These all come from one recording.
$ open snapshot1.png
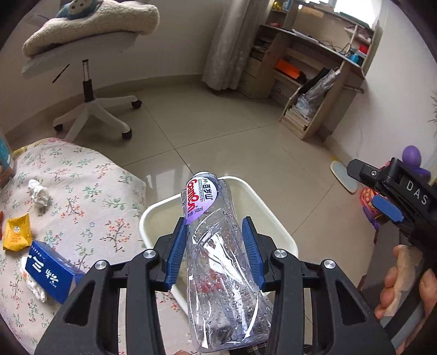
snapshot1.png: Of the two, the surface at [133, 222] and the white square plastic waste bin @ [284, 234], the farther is the white square plastic waste bin @ [284, 234].
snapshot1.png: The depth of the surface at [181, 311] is 177 mm.
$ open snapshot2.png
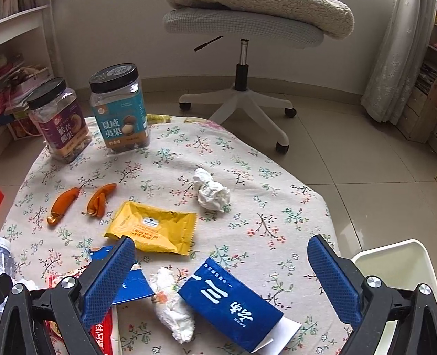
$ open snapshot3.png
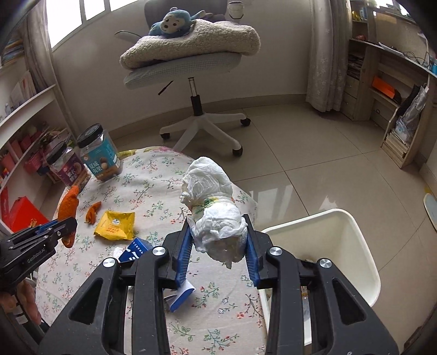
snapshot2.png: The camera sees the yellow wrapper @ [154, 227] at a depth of 284 mm.
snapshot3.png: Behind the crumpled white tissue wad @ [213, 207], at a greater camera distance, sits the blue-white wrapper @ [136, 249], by 139 mm.
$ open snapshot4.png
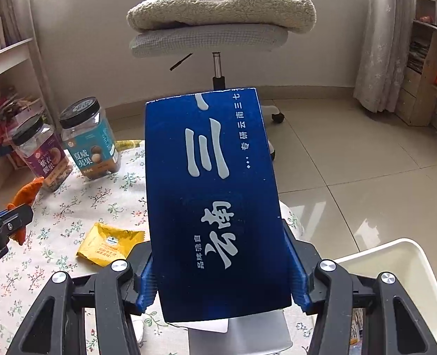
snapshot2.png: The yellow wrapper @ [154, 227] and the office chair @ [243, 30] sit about 515 mm from each other.
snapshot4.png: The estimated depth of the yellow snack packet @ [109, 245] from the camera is 299 mm.
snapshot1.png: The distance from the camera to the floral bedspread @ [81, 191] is 243 mm.
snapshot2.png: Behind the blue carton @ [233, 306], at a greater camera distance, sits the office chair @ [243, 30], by 275 mm.
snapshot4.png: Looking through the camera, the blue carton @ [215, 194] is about 94 mm away.
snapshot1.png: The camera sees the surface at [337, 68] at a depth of 652 mm.
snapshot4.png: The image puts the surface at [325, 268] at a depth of 73 mm.
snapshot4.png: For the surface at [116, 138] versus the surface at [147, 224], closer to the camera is the surface at [147, 224].
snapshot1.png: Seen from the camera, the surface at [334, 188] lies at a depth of 847 mm.
